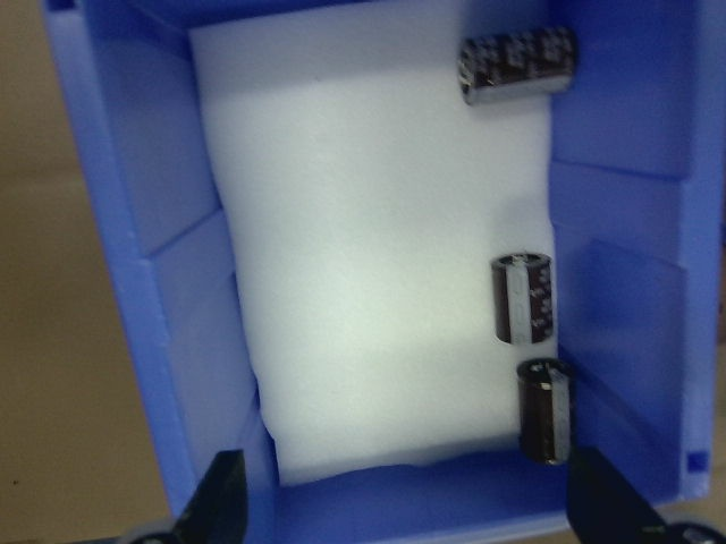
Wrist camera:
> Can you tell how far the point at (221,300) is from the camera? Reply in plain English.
From where the picture was taken, the point at (221,300) is about 26 cm away.
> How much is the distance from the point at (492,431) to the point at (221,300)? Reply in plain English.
The direct distance between the point at (492,431) and the point at (221,300) works out to 19 cm.
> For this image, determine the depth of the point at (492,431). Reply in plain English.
The camera is separated from the point at (492,431) by 33 cm.
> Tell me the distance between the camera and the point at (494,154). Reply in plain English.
Along the camera's viewing axis, the point at (494,154) is 28 cm out.
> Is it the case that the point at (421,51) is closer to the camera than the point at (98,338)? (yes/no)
Yes.
